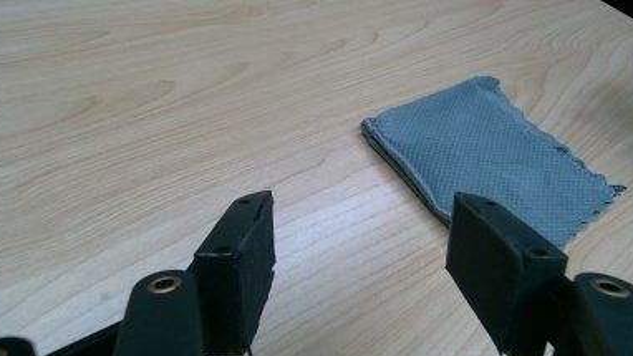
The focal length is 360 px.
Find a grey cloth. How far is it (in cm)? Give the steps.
Location: (459, 143)
Edge pixels: (413, 101), (570, 236)
Apparent span = √((570 - 413)² + (236 - 101)²) = 207 px
True span ≈ 12.2 cm
Distance = focal length × true span / apparent span = 360 × 12.2 / 207 = 21.2 cm
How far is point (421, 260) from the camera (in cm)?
17.7
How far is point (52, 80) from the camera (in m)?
0.202
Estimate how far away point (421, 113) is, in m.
0.238
